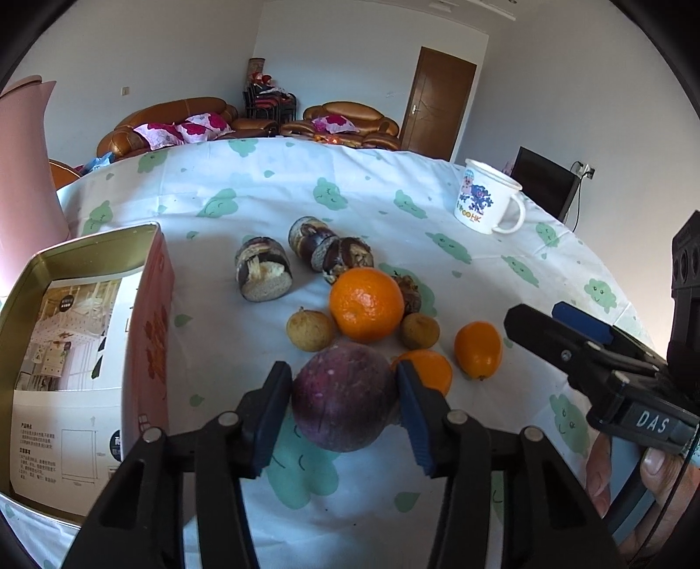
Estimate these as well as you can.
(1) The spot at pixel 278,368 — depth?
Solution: 10.7 centimetres
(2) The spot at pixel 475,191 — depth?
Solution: 33.4 centimetres
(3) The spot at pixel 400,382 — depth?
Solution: 10.5 centimetres
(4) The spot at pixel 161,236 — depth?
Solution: 16.1 centimetres
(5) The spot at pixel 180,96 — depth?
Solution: 196.3 centimetres
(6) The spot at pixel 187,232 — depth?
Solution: 23.6 centimetres
